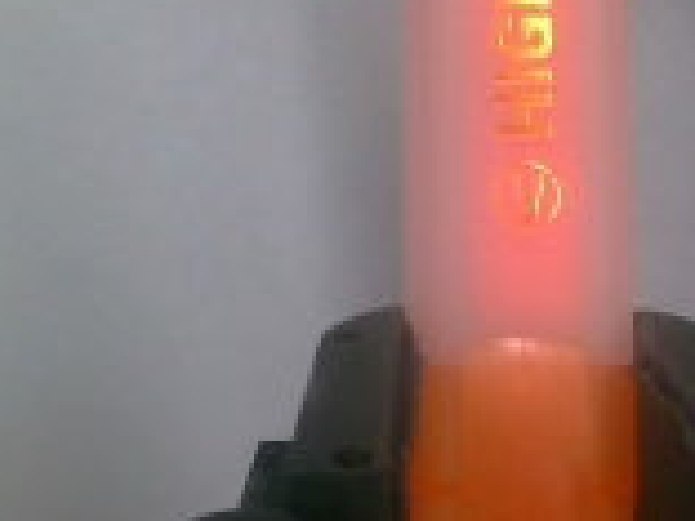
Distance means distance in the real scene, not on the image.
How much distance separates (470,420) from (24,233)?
0.116 m

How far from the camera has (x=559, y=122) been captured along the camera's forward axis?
0.279 ft

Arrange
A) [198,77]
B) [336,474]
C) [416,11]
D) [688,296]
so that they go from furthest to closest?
[198,77] → [688,296] → [416,11] → [336,474]

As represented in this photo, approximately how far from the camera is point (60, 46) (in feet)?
0.612

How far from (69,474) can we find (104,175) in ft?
0.172

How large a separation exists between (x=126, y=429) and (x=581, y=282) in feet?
0.329

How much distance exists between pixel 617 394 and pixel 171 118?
0.118 metres

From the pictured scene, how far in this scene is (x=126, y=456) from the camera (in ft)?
0.526

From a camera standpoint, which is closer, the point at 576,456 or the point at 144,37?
the point at 576,456

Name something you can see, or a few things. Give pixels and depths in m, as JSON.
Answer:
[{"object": "orange highlighter", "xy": [523, 131], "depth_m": 0.085}]

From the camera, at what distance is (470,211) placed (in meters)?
0.085

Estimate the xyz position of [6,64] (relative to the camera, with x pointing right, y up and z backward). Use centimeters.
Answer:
(-6.2, 3.6, -18.6)

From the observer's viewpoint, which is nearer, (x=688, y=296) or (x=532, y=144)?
(x=532, y=144)

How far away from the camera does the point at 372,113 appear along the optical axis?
0.573 feet

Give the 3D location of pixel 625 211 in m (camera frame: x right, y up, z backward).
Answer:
(0.025, 0.004, -0.087)

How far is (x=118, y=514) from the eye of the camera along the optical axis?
15.7cm

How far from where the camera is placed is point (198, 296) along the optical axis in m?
0.168

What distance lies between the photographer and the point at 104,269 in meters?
0.171
